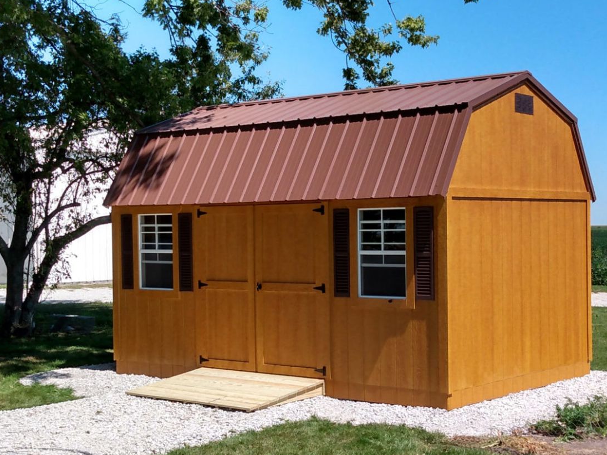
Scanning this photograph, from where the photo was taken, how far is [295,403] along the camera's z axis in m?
9.15

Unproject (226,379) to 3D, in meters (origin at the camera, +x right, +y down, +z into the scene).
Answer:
(-0.87, 1.72, 10.05)

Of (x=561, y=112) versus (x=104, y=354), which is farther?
(x=104, y=354)

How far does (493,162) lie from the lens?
9369 millimetres

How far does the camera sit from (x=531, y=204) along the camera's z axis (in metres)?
10.0

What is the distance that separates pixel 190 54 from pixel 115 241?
4.43 m

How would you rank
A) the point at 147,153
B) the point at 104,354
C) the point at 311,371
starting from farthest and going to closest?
the point at 104,354 > the point at 147,153 > the point at 311,371

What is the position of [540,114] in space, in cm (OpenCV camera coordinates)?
(273, -131, 1013)

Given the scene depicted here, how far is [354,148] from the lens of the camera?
31.2ft

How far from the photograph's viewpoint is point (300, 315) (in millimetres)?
9818

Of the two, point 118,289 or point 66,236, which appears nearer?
point 118,289

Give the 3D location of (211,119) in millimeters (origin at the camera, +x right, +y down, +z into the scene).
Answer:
(-1213, -1429, 11801)

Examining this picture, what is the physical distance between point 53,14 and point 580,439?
11179 millimetres

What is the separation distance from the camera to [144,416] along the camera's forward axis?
8.93 meters

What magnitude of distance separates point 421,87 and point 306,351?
11.1 ft

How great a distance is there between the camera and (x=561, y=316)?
10462 millimetres

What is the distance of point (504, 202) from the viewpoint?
955 cm

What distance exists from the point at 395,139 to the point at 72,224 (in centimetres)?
929

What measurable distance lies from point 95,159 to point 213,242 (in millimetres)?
6068

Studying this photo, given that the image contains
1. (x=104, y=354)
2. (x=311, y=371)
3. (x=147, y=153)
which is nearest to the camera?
(x=311, y=371)

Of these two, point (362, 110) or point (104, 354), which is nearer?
point (362, 110)

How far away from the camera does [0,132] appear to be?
47.2 ft

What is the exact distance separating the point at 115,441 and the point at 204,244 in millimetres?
3417
